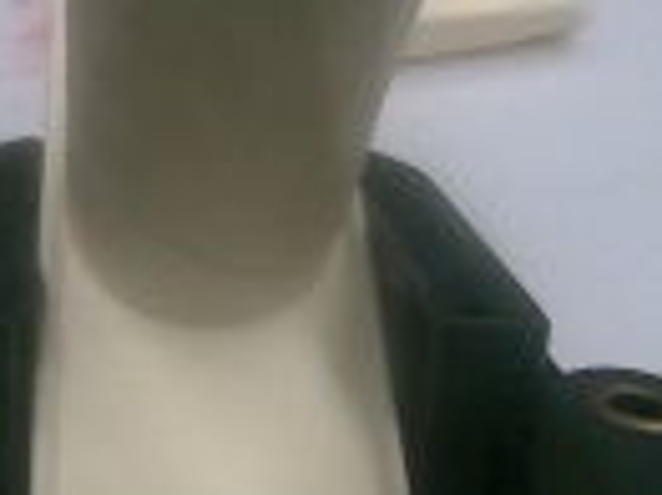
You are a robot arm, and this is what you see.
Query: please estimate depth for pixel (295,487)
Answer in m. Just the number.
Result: 0.082
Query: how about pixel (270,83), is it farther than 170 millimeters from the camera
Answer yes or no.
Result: No.
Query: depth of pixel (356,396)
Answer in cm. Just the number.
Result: 8.8
